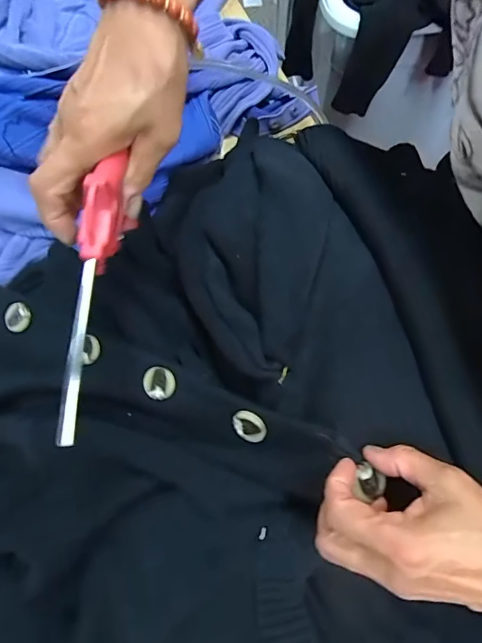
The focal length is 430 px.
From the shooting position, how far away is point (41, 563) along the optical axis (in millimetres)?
308

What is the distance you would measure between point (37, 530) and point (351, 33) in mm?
885

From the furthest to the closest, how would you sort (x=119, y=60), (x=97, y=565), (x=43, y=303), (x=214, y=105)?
1. (x=214, y=105)
2. (x=43, y=303)
3. (x=97, y=565)
4. (x=119, y=60)

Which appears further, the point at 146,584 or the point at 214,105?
the point at 214,105

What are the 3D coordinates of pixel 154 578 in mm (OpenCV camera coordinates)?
(-66, 196, 325)

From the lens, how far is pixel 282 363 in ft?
1.01

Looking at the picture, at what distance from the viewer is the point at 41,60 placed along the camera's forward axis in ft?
1.49

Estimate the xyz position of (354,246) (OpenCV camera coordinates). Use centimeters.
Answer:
(8.3, -5.5, 31.5)

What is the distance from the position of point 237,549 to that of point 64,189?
0.28 m

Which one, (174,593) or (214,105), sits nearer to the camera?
(174,593)

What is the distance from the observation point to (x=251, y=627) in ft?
1.07

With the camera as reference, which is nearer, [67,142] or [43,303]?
[67,142]

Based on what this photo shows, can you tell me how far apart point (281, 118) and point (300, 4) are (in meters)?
0.39

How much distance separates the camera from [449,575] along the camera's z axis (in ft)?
0.75

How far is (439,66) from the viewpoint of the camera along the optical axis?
0.83 m

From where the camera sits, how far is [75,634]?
1.072ft

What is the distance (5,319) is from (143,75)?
0.26m

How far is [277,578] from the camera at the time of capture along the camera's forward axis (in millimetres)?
332

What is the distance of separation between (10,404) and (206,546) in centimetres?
21.4

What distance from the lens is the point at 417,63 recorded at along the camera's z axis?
0.89 m

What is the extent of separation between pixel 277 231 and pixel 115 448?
0.663 feet

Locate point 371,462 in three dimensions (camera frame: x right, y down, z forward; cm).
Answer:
(9.0, 9.6, 29.2)

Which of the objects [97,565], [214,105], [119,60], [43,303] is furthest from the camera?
[214,105]
